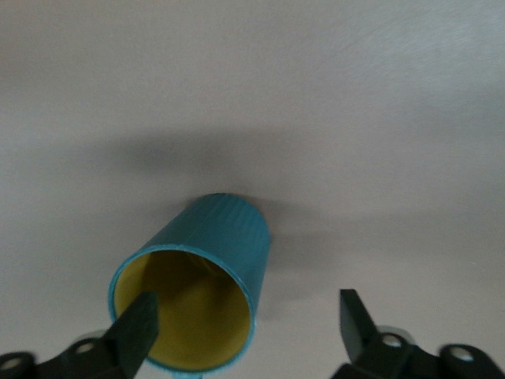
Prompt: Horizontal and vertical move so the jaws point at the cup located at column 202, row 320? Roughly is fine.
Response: left: 0.03m / down: 0.04m

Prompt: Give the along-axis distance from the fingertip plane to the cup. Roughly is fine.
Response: 0.04m

